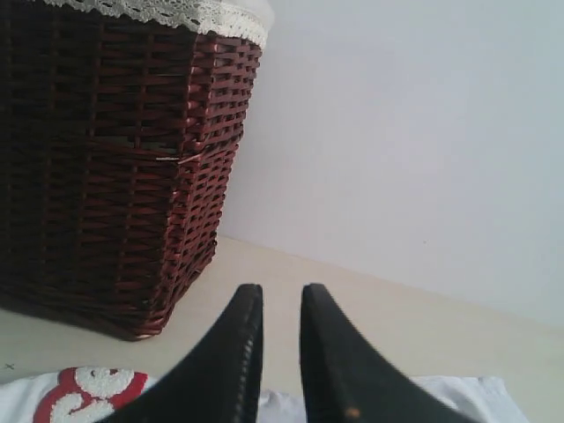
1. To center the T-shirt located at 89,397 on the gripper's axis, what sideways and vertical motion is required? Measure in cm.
14.4 centimetres left, 19.1 centimetres down
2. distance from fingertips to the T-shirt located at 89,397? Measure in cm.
28.8 centimetres
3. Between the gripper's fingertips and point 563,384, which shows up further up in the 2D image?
the gripper's fingertips
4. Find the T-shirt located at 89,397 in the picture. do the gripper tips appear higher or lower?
higher
